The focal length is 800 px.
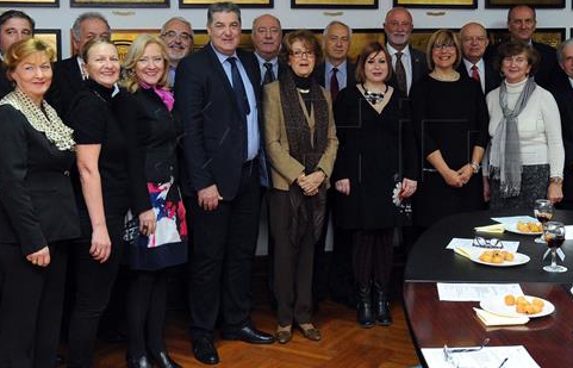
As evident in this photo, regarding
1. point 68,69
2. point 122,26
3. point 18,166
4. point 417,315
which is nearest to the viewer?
point 417,315

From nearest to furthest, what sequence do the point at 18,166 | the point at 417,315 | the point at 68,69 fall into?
the point at 417,315
the point at 18,166
the point at 68,69

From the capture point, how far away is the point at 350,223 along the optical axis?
4363mm

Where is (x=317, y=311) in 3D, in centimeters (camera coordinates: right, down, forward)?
(19, 76, 479)

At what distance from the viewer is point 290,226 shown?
4319 millimetres

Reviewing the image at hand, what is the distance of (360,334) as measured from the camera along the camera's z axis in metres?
4.39

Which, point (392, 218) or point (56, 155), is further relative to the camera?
point (392, 218)

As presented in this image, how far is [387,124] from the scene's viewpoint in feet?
14.3

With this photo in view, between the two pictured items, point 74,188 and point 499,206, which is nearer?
point 74,188

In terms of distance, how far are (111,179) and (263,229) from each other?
199cm

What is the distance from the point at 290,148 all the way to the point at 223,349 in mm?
1105

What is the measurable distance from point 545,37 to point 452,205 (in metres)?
1.75

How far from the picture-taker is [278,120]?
4246 millimetres

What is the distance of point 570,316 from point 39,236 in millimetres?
1920

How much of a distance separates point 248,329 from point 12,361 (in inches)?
56.3

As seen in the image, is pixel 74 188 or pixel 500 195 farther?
pixel 500 195

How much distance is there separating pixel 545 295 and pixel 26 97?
2.03 metres

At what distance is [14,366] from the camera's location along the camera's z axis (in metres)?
3.21

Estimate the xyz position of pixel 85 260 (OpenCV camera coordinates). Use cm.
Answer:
(-83, 31, 340)

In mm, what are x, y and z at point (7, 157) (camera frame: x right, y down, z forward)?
(-1012, -98, 3000)

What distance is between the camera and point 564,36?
549 cm

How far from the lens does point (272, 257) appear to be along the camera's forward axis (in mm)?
4771

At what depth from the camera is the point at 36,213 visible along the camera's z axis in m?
3.07
